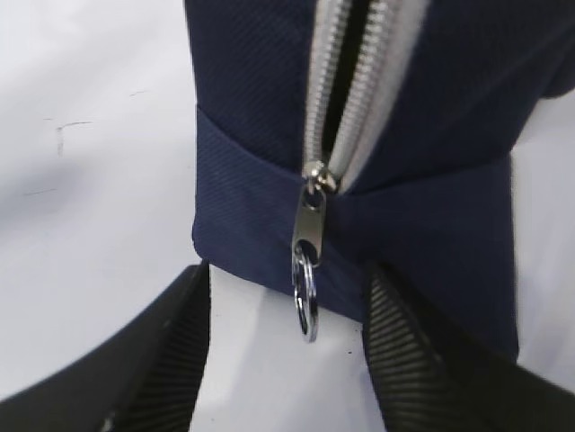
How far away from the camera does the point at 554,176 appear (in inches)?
9.74

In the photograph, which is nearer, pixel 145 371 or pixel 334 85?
pixel 145 371

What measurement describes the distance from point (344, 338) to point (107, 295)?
0.106 meters

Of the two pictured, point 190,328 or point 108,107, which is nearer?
point 190,328

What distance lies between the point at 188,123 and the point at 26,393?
243 mm

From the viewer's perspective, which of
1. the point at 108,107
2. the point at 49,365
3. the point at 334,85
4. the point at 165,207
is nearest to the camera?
the point at 334,85

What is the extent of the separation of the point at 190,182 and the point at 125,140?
0.062 metres

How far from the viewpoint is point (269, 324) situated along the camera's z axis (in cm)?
18.5

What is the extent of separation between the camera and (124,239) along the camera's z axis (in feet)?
0.727

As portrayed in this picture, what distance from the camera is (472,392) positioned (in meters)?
0.064

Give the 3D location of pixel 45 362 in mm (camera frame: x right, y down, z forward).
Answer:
(-97, 65, 177)

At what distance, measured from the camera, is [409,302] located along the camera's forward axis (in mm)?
93

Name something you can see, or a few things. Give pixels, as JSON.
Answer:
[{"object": "metal ring", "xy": [307, 289]}]

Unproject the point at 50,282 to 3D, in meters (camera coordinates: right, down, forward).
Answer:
(-0.110, 0.038, 0.204)

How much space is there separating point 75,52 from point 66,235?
0.694 feet

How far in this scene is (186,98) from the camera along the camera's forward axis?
317 mm

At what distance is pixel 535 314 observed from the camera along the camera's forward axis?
0.185 meters

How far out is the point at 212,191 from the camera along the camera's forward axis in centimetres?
14.7
